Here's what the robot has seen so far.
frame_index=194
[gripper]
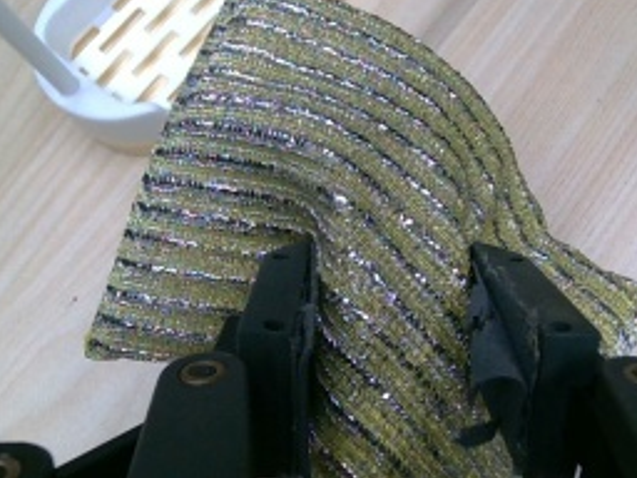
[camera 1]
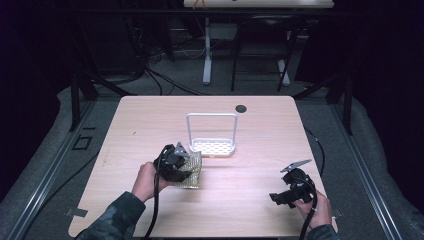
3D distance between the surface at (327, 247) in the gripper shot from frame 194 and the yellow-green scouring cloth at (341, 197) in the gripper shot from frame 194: 10 mm
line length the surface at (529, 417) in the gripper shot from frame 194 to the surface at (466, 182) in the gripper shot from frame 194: 53 mm
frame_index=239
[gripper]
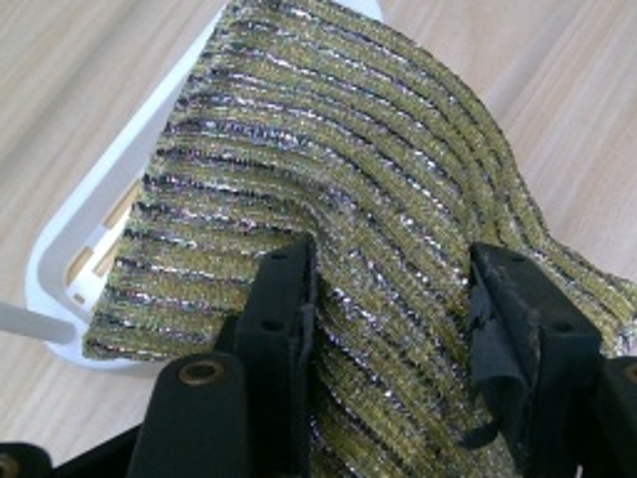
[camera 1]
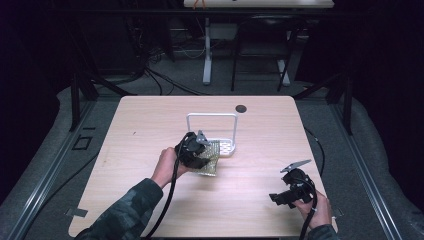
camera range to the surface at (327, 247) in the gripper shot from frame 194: 103 mm
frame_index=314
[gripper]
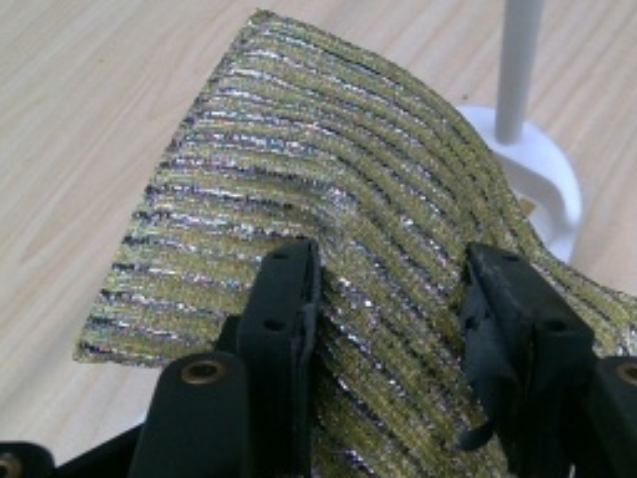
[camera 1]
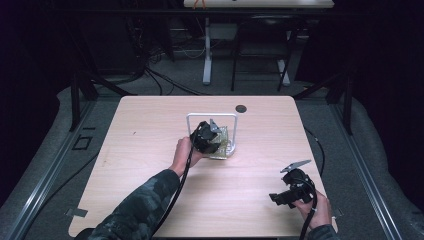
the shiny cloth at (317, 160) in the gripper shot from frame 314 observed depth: 110 mm
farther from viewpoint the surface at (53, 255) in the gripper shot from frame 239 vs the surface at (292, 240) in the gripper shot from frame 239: the surface at (53, 255) in the gripper shot from frame 239
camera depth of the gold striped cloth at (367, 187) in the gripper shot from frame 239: 106 mm
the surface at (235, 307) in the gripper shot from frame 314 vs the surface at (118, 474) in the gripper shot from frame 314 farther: the surface at (235, 307) in the gripper shot from frame 314
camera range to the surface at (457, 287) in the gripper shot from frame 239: 99 mm
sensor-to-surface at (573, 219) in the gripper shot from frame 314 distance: 137 mm
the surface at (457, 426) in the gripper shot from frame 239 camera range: 92 mm
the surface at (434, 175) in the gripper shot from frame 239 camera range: 110 mm
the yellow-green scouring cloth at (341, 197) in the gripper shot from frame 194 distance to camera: 104 mm
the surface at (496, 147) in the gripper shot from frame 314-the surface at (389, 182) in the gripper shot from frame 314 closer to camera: the surface at (389, 182) in the gripper shot from frame 314
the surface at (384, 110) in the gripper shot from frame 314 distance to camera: 119 mm
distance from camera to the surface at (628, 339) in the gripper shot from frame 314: 99 mm
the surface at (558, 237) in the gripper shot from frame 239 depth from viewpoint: 187 mm
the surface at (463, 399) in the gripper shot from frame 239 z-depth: 94 mm
